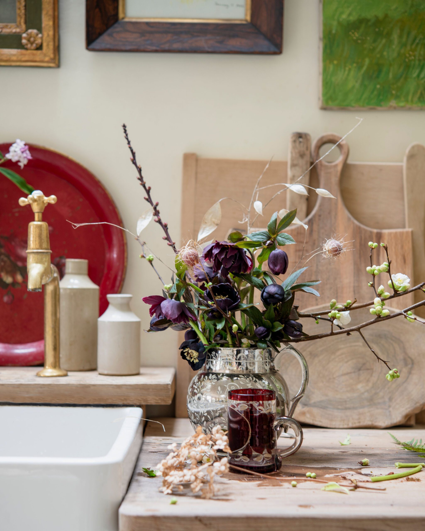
Depth estimate for the bare twig at (148, 193), please.
[A] 1.11 meters [B] 1.56 meters [C] 2.20 meters [D] 3.09 meters
Answer: A
At what distance from the camera does the etched glass pitcher appear?
[A] 1.05 meters [B] 0.51 meters
Answer: A
Depth check: is the stoneware bottle at (78, 317) in front of the ruby red glass mug from the camera's point of view?
[A] No [B] Yes
Answer: A
The stoneware bottle at (78, 317) to the brass tap at (46, 278), how far?
[A] 0.25 meters [B] 0.54 meters [C] 0.11 meters
Answer: C
From where this photo was taken, how far away is the brass tap?
[A] 0.57 meters [B] 1.20 meters [C] 0.27 meters [D] 0.13 meters
Answer: B
Along the viewing direction, how far away is point (333, 203)?
[A] 0.79 meters [B] 1.34 meters
Answer: B
Say the depth of point (351, 235).
[A] 1.33 meters [B] 2.16 meters [C] 3.51 meters [D] 5.71 meters
Answer: A
how far apart the ruby red glass mug at (257, 431) and the bare twig at (148, 193)
[A] 0.38 meters [B] 0.19 meters
Answer: A
